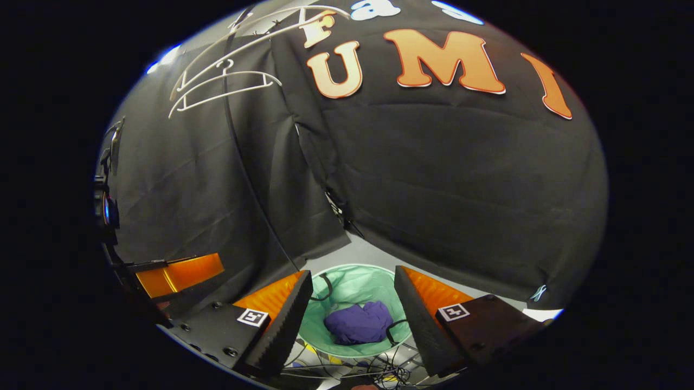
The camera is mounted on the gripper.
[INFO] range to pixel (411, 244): 0.88 m
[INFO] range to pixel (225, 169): 0.77 m
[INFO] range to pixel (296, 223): 1.09 m
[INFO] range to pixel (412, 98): 0.49 m
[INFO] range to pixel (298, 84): 0.77 m
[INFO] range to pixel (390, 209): 0.86 m
